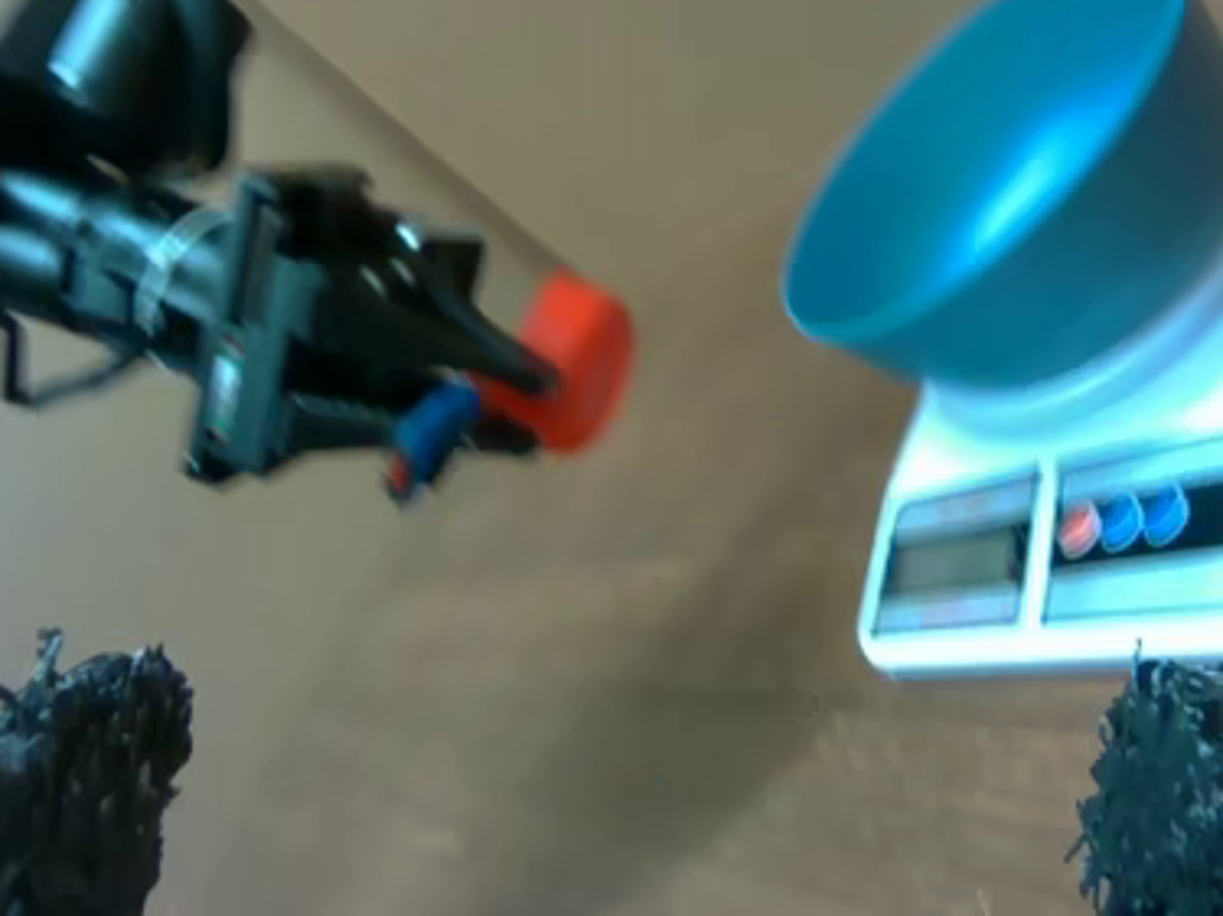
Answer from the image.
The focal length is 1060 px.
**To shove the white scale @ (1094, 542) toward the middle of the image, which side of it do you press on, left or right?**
Right

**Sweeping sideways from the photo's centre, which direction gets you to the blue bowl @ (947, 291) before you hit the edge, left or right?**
Right

